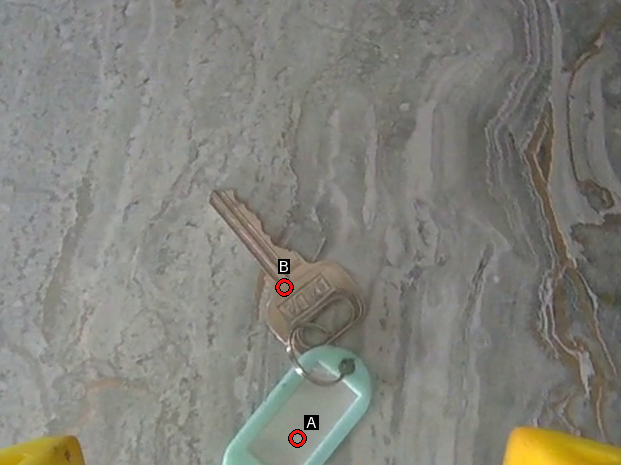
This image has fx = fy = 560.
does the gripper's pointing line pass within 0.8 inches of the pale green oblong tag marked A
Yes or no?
No.

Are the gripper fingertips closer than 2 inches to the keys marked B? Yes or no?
No.

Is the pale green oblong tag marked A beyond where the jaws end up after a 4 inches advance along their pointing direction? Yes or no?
No.

